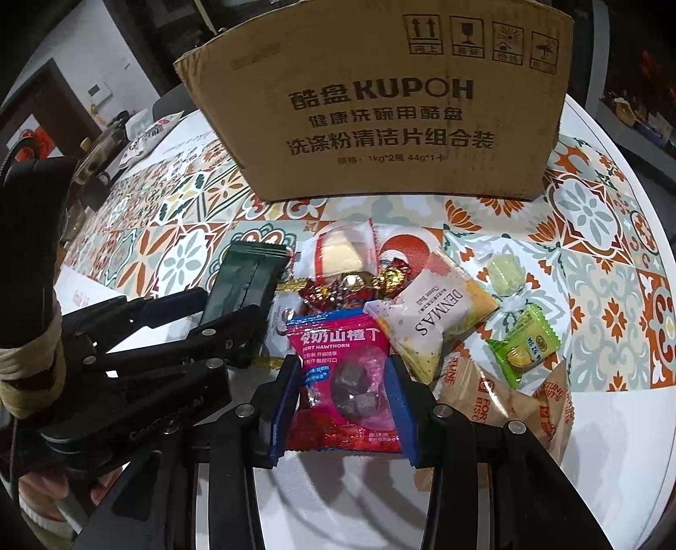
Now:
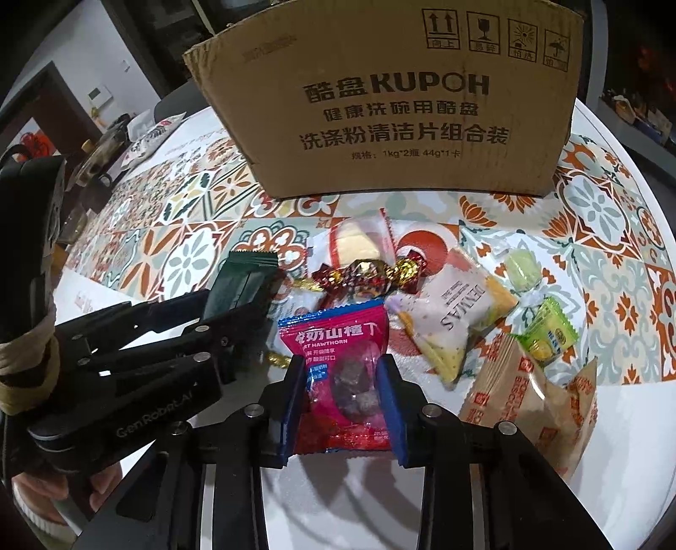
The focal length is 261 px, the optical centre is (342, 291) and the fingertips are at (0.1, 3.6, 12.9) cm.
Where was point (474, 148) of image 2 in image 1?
[459, 152]
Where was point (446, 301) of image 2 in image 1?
[420, 307]
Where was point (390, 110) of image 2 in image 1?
[374, 116]
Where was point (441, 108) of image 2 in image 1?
[425, 114]
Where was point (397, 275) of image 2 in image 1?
[384, 284]
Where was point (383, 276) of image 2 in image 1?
[370, 286]
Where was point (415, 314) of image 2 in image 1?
[390, 320]
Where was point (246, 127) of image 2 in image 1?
[235, 133]
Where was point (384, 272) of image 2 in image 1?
[370, 283]
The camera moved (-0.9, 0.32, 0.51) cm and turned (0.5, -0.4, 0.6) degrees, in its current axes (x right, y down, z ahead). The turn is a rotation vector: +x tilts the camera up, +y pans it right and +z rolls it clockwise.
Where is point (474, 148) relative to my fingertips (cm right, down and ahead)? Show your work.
In image 1: (459, 152)
Lens distortion: too large to triangulate
Depth by eye ≈ 13.0 cm
Right of the camera ≈ 8.3 cm
Down from the camera ≈ -9.0 cm
From the fingertips = (right, down, depth) - fingertips = (8.3, -9.0, 13.0) - (0.1, 3.6, 12.9) = (8.2, -12.6, 0.1) cm
Would the fingertips close on that exact spot? no
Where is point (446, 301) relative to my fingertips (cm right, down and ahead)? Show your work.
In image 1: (420, 307)
Lens distortion: too large to triangulate
Depth by eye ≈ 11.1 cm
Right of the camera ≈ 4.7 cm
Down from the camera ≈ 0.5 cm
From the fingertips = (right, down, depth) - fingertips = (4.7, 0.5, 11.1) - (0.1, 3.6, 12.9) = (4.6, -3.1, -1.8) cm
Would the fingertips close on that exact spot? no
